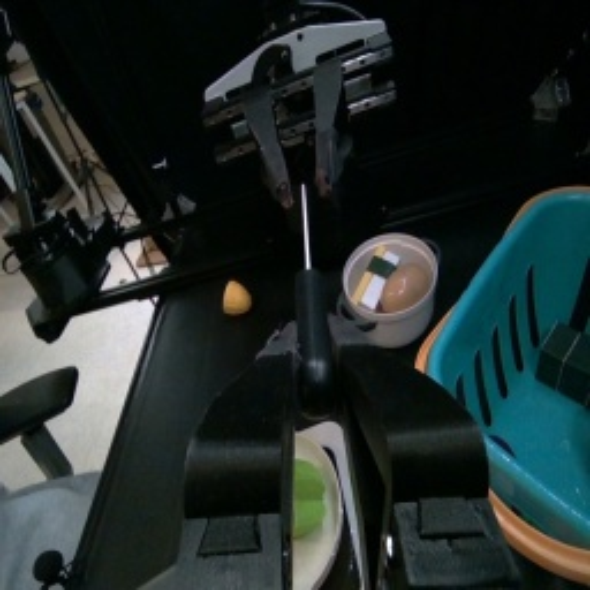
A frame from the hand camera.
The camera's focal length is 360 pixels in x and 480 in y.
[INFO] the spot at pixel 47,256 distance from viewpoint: 0.571 metres.
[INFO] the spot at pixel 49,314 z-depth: 0.600 metres.
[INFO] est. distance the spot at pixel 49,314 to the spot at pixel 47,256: 0.078 metres.
